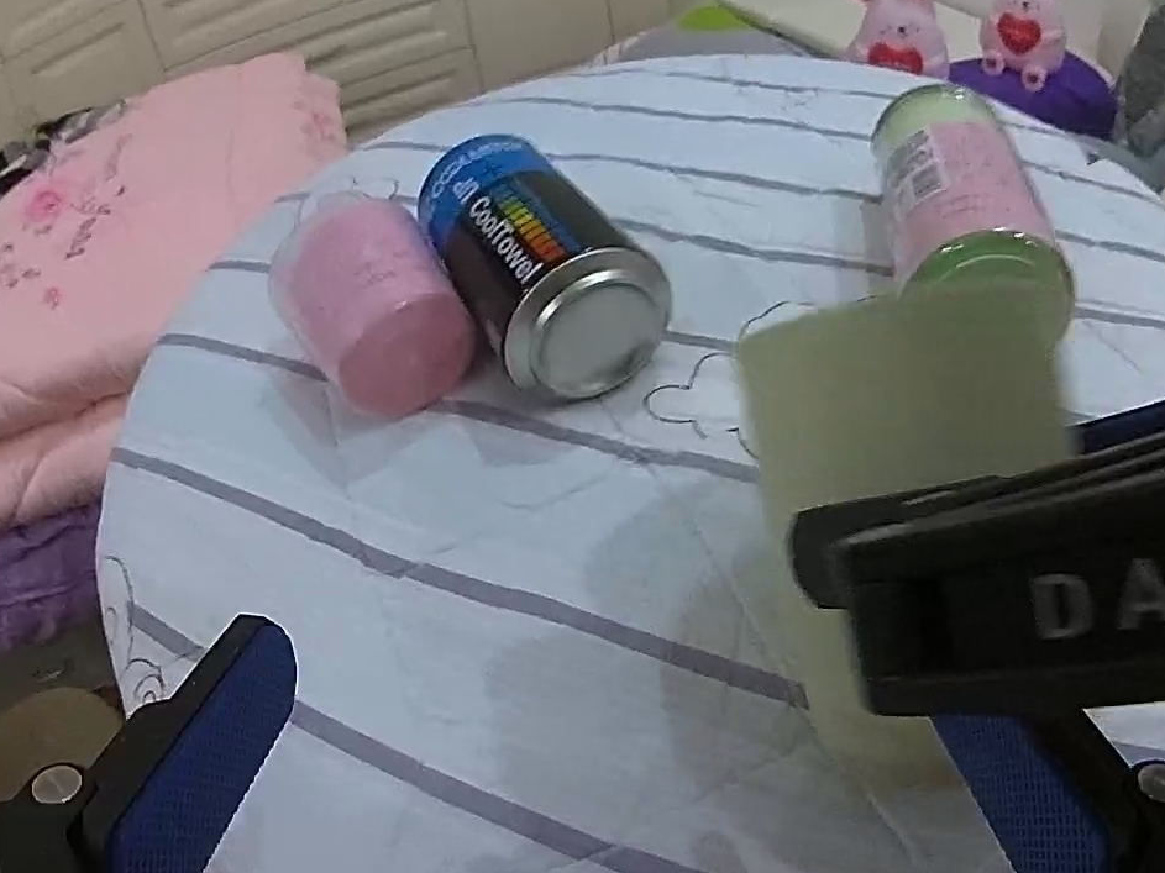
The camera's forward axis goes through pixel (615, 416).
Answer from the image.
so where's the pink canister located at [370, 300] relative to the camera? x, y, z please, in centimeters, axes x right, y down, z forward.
-8.2, -3.6, 25.9
